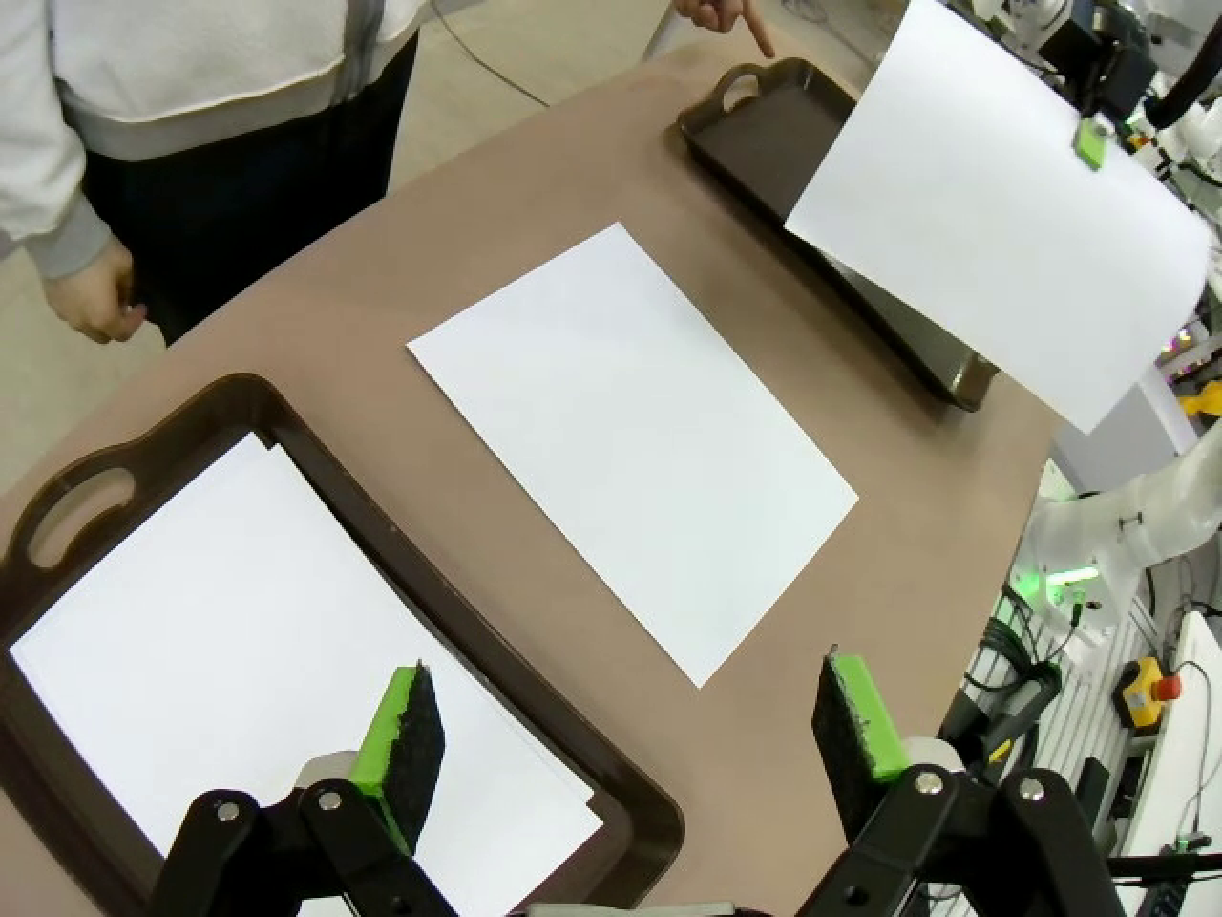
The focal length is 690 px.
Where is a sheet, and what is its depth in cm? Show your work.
Pixel: (592, 377)
Edges: (512, 285), (780, 594)
Size in pixels = √((780 - 512)² + (594 - 285)²) = 409 px
Real size ≈ 29.3 cm
Depth = focal length × real size / size in pixels = 690 × 29.3 / 409 = 49.4 cm
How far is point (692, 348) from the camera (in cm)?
52.1
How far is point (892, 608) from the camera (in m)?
0.508
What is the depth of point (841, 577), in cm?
50.0
